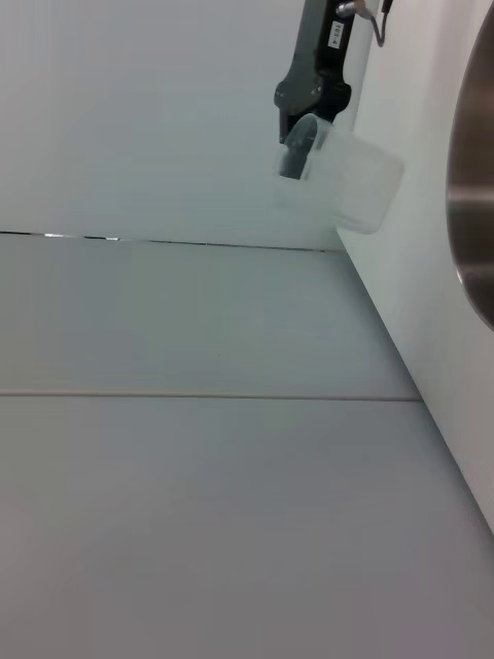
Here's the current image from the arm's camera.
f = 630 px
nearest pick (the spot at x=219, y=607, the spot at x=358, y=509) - The spot at x=219, y=607
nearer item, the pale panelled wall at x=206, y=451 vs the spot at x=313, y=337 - The pale panelled wall at x=206, y=451
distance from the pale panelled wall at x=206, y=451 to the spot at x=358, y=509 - 5.6in
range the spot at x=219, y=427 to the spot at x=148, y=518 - 5.0in
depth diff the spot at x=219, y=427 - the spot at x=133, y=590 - 6.1in
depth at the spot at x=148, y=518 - 19.6in
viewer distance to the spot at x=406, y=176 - 28.0in
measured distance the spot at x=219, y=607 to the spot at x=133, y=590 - 2.4in
